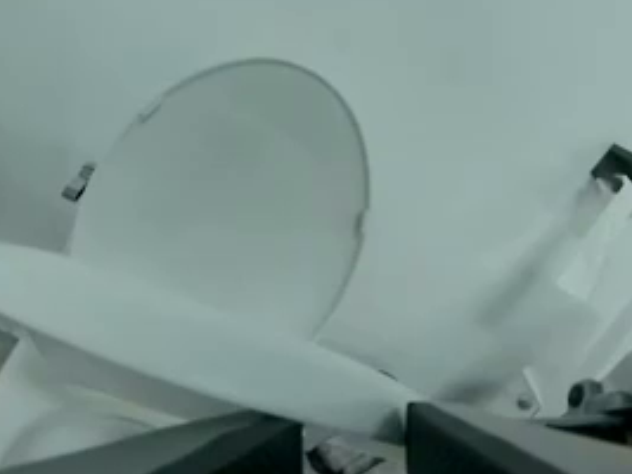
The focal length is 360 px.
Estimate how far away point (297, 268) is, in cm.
46.1
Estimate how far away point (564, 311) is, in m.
1.053
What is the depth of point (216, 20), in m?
0.543
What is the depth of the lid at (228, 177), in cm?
43.2
